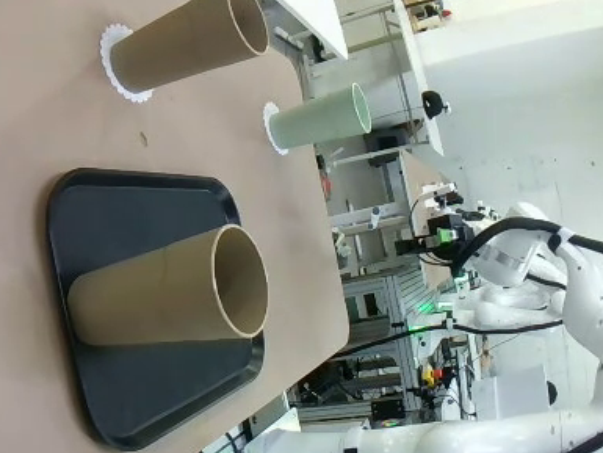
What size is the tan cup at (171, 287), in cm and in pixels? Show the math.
Physical size ≈ 16.9 cm
Opposite edges: (67, 297), (267, 278)
Size in pixels = √((267 - 67)² + (297 - 278)²) = 201 px
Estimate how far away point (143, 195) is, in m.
0.560
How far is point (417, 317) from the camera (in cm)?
256.2
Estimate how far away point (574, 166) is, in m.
3.880
